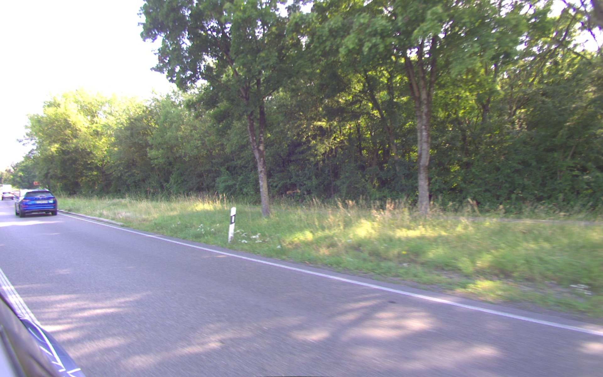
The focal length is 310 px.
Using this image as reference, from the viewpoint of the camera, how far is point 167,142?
27.8 meters

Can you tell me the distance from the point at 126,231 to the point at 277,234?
21.7ft

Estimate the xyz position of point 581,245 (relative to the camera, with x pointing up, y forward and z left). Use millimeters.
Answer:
(-1207, 6709, -6098)

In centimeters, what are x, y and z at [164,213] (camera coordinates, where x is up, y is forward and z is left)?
(-131, 1591, 675)

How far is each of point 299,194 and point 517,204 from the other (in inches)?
487

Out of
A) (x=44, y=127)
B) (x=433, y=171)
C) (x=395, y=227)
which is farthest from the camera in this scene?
(x=44, y=127)

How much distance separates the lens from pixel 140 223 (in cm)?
1425

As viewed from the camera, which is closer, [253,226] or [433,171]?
[253,226]

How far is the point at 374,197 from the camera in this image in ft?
58.4

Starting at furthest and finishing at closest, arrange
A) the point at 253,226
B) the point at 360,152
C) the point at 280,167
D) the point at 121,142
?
1. the point at 121,142
2. the point at 280,167
3. the point at 360,152
4. the point at 253,226

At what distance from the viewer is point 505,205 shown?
15.2 m

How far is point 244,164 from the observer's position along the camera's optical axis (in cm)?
2533

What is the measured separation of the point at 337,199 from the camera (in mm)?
19547

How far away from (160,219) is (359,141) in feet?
39.0

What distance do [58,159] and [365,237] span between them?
48552 millimetres

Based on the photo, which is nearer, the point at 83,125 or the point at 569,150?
the point at 569,150

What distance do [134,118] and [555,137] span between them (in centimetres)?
3397

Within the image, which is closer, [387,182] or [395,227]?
[395,227]

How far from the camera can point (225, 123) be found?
49.8 ft

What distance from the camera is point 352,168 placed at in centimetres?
1931

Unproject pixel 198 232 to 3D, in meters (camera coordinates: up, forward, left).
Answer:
(-1.49, 10.67, 3.36)

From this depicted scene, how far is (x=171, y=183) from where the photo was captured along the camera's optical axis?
3257cm

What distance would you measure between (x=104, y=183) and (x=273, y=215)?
39.4 m
